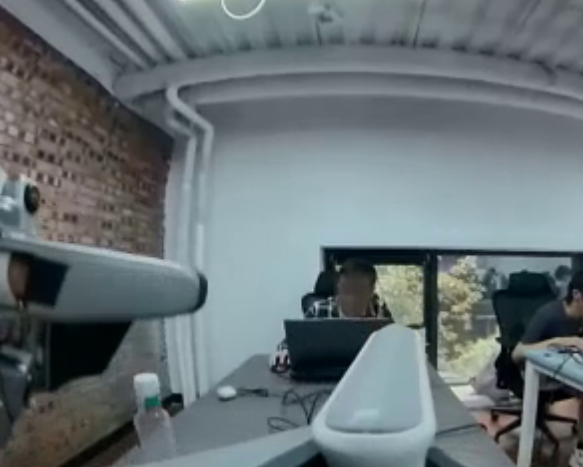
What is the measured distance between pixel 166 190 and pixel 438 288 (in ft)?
8.009

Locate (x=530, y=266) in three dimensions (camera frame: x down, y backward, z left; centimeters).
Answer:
(24.0, -208.5, -207.2)

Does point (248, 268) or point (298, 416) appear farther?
point (248, 268)

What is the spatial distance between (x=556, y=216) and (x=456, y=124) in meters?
1.204

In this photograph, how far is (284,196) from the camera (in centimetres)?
244.9

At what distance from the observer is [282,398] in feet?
2.722

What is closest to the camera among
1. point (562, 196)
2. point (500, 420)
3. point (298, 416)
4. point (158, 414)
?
point (158, 414)

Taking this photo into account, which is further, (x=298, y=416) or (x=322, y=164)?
(x=322, y=164)

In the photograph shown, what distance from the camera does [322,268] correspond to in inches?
91.59

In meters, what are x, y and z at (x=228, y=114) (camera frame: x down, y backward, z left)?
(-1.007, -2.655, 0.562)

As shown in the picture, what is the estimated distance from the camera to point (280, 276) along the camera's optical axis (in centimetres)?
236.6

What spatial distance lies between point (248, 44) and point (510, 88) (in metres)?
1.968

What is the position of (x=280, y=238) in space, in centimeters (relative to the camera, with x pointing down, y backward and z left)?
(3.7, -240.7, 8.6)

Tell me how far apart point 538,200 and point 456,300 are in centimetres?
115.2

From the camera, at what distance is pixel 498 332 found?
2.067 metres

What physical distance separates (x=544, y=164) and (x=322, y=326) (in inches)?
98.21

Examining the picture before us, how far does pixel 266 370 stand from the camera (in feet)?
3.703

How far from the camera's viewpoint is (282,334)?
2.302m

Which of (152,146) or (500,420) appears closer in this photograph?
(500,420)

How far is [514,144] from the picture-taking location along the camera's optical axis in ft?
6.870

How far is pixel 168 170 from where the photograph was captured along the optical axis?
2704 mm

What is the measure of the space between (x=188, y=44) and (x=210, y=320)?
2149 millimetres

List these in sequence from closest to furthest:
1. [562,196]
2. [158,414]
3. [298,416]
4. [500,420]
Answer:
[158,414], [298,416], [500,420], [562,196]
